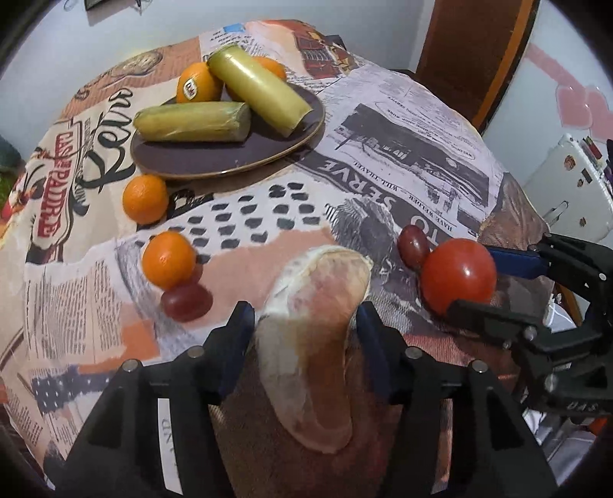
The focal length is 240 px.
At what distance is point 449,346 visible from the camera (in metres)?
0.108

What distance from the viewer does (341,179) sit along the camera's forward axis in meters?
0.170

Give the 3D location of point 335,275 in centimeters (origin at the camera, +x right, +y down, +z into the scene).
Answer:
(1.3, 1.4, 11.2)

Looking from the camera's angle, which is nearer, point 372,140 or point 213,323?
point 213,323

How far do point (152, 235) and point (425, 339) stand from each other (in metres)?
0.191

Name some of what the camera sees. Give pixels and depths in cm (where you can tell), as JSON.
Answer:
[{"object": "wooden door", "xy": [471, 50]}, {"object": "dark oval plate", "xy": [215, 161], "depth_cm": 16.6}, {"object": "dark red plum", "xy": [187, 302], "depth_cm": 10.8}, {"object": "peeled pomelo segment", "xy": [310, 345], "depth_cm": 9.6}]

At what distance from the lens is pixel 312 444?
8.0 centimetres

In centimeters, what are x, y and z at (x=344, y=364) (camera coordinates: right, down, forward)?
(1.8, 5.7, 10.2)

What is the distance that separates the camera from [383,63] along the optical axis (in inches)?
56.91

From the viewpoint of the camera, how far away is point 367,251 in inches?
5.51

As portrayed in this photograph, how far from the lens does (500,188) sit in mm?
190

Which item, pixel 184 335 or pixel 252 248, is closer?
pixel 184 335

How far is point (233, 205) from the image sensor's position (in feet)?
0.506

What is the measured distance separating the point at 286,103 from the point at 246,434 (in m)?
0.217

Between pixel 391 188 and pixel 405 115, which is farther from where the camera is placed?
pixel 405 115

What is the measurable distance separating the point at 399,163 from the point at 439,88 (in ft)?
6.759

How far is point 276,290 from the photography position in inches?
4.25

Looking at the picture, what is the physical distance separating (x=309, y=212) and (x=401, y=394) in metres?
0.117
